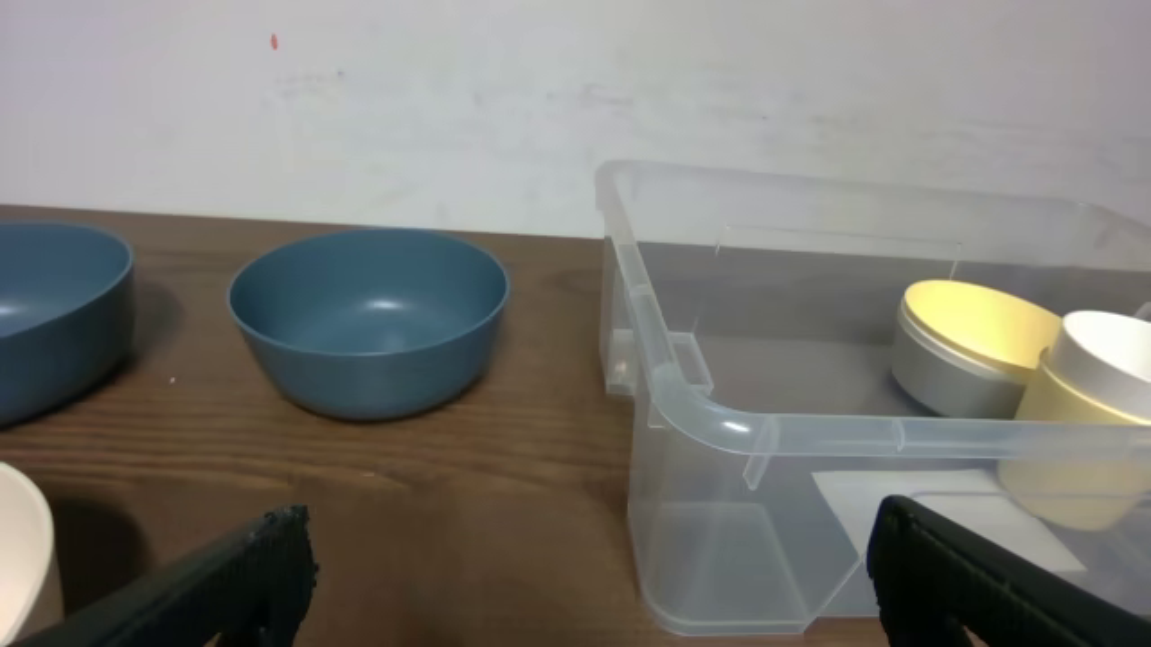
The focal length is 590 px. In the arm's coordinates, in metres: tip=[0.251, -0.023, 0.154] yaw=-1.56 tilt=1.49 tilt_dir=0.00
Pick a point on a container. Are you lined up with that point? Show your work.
Container: pixel (722, 426)
Going straight down, the gripper lands: below the image
Offset right in the image ~ 0.049 m
Offset up in the image ~ 0.072 m
Image right, in the arm's axes = (cos(yaw), sin(yaw)) = (cos(-1.56), sin(-1.56)) = (0.011, -1.000)
Image up, in the arm's axes = (-sin(yaw), cos(yaw)) = (1.000, 0.011)
Move = offset right * image right + offset up * image up = 0.049 * (0.011, -1.000) + 0.072 * (1.000, 0.011) = (0.073, -0.048) m
Target = tip + move = (0.251, -0.023) + (0.073, -0.048) = (0.324, -0.071) m
Length of the move = sqrt(0.073**2 + (-0.048)**2) = 0.087 m
Lined up (within 0.02 m)? 0.087 >= 0.02, so no
